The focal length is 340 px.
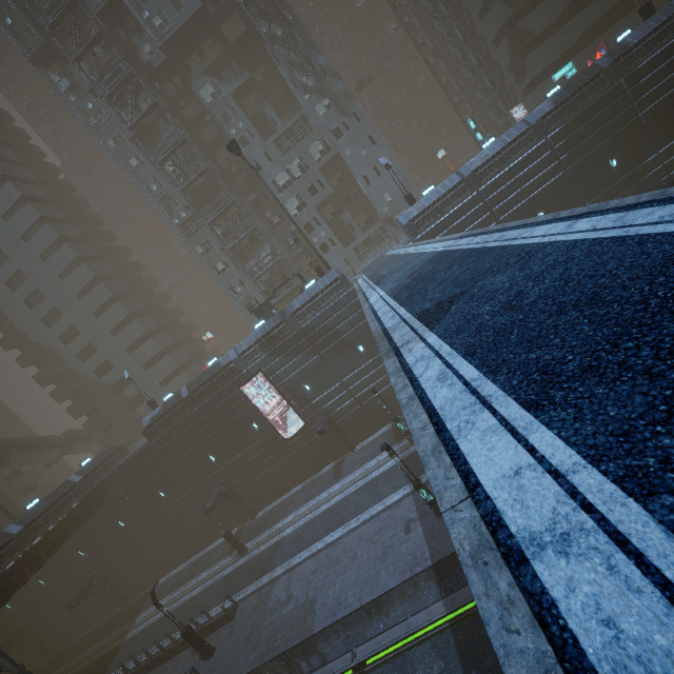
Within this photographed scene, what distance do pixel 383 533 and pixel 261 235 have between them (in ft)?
104

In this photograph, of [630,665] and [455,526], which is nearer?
[630,665]

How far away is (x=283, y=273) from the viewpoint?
4056cm

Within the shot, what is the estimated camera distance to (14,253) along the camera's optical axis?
41.9 m

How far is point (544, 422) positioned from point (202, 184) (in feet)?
142

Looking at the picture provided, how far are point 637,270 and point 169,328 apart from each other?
182 feet

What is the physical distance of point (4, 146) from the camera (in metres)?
44.8

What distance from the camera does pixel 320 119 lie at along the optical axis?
125 ft

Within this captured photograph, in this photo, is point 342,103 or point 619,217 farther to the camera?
point 342,103

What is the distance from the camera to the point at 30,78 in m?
67.4

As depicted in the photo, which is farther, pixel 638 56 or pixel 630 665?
pixel 638 56

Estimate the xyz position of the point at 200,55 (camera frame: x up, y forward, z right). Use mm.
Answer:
(30825, 36875, -14923)

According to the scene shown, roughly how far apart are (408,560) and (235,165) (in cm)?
4123

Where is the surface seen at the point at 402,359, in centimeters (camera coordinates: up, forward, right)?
(-43, 639, 125)

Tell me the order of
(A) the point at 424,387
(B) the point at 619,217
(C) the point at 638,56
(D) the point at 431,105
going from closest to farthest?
(A) the point at 424,387, (B) the point at 619,217, (C) the point at 638,56, (D) the point at 431,105

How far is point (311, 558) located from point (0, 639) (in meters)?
43.1

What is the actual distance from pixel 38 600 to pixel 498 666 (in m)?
47.6

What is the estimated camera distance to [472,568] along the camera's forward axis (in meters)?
2.25

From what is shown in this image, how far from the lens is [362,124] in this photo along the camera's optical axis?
125 ft

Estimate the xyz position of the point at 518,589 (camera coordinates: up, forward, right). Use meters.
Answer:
(-1.48, 1.97, 1.06)

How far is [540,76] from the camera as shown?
35500 millimetres

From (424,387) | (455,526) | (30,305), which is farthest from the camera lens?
(30,305)

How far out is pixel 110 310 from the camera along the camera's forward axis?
43.3 metres
